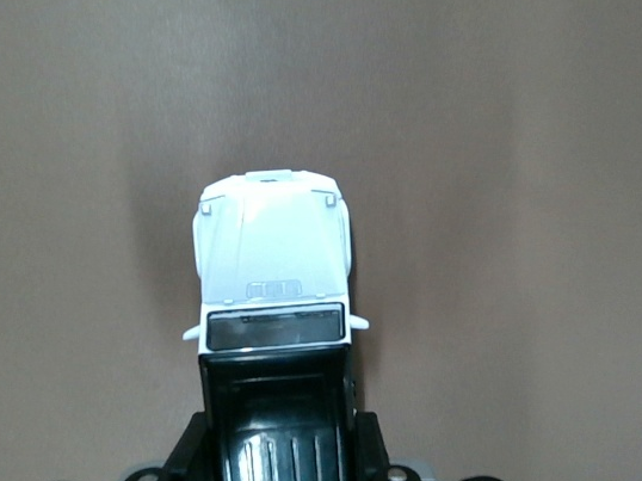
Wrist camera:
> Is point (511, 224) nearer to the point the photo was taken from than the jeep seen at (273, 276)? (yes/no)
No.
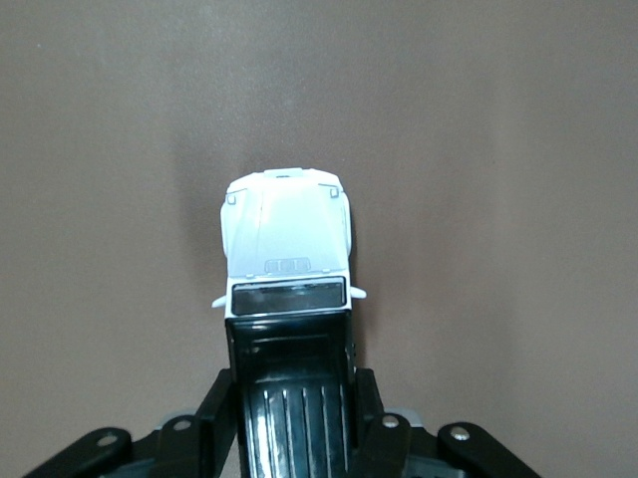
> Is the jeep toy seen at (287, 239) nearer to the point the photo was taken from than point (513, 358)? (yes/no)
Yes.
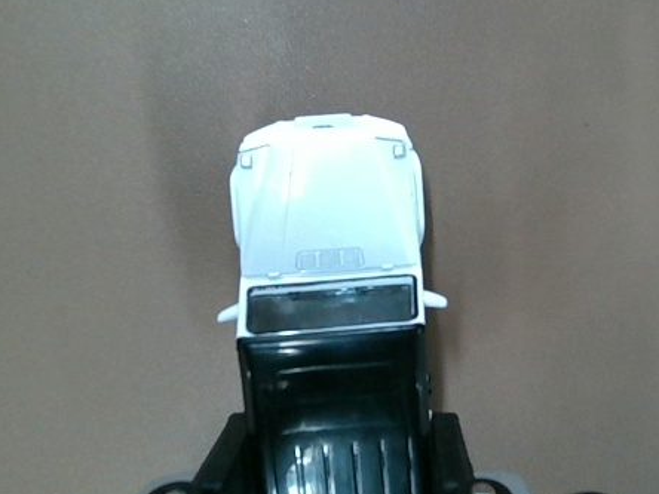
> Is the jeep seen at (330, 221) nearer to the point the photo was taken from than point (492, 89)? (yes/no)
Yes.
